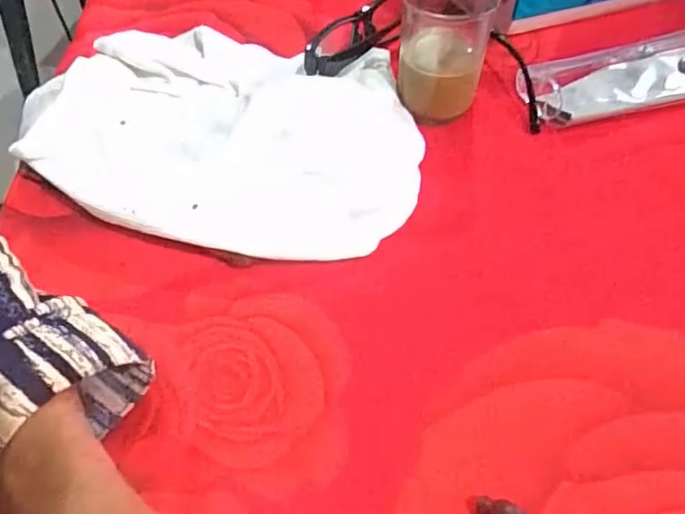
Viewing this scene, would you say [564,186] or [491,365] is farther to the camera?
[564,186]

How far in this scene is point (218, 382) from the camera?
279 mm

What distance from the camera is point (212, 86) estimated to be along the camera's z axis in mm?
364

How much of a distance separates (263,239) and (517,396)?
0.466 feet

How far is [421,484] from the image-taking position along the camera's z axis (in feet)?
0.84

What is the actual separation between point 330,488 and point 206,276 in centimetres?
12.4

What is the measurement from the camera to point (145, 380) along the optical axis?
0.27 meters

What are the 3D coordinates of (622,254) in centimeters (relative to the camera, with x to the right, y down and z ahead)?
(14.3, -0.2, 31.2)

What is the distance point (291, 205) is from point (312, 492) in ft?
0.45

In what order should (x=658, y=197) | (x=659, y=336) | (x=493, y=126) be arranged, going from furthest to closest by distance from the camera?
(x=493, y=126) → (x=658, y=197) → (x=659, y=336)

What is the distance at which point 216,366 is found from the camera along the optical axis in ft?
0.93

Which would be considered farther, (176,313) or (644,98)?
(644,98)

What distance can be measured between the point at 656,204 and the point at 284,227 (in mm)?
201

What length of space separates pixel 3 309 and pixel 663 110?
375mm

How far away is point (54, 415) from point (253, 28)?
13.46 inches

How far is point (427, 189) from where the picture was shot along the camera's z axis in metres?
0.34

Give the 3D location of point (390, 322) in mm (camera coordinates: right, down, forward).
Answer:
(23, 32, 296)

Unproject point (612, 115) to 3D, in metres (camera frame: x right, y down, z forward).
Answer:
(0.162, -0.086, 0.363)

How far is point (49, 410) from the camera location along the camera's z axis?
8.42 inches

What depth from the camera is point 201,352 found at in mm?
288

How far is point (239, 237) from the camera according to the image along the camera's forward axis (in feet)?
0.99

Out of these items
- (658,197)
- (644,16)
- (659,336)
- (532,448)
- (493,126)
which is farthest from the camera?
(644,16)

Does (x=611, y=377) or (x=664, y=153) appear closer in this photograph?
(x=611, y=377)
